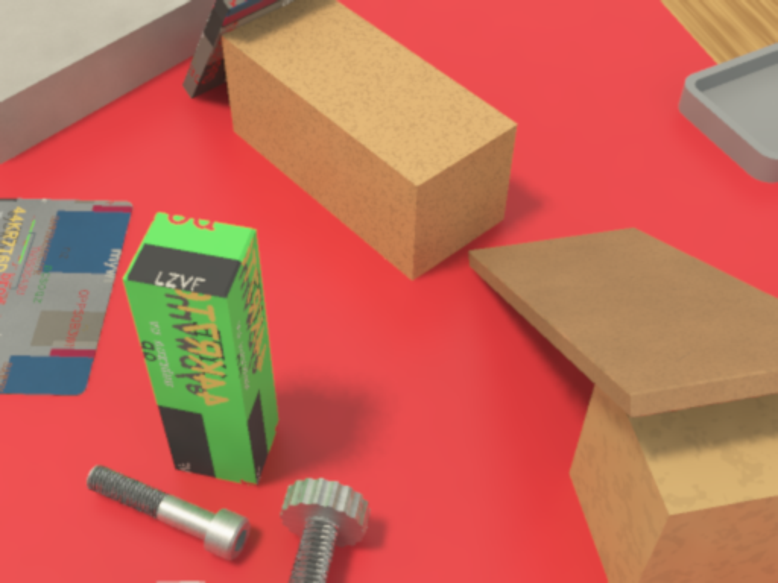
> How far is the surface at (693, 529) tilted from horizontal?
about 90°
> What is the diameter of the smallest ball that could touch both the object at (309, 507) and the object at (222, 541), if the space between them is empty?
about 1 cm
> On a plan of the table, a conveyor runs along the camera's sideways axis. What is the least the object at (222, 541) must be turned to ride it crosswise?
about 67°
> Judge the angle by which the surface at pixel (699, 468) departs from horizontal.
about 0°
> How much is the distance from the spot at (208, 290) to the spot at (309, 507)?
about 7 cm
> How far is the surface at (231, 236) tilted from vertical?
about 90°
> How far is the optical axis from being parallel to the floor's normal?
about 40°
